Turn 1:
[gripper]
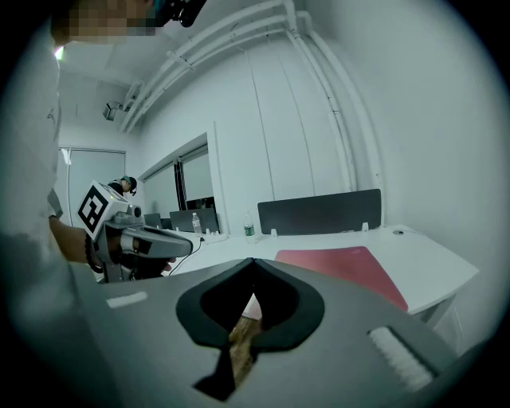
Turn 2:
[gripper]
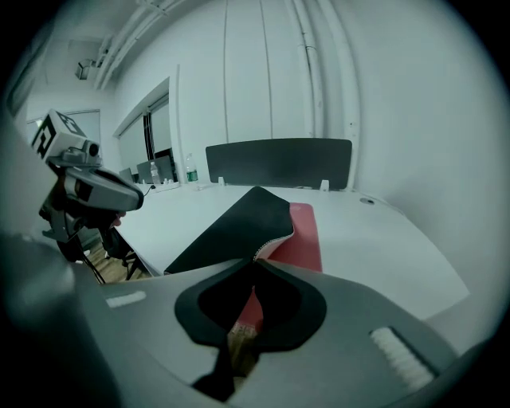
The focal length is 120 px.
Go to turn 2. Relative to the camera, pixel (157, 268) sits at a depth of 19.2cm.
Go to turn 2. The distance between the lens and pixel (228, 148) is 64.6cm.
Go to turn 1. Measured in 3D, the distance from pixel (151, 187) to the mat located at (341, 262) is 290.8cm.
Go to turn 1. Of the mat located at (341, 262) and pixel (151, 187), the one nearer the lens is the mat located at (341, 262).
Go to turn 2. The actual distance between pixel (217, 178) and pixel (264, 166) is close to 32.5cm.
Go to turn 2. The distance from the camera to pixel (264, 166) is 62.2cm.
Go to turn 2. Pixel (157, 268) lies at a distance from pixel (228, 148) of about 63.2cm.
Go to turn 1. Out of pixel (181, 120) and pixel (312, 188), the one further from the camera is pixel (181, 120).
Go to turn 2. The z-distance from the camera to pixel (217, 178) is 75.6cm.
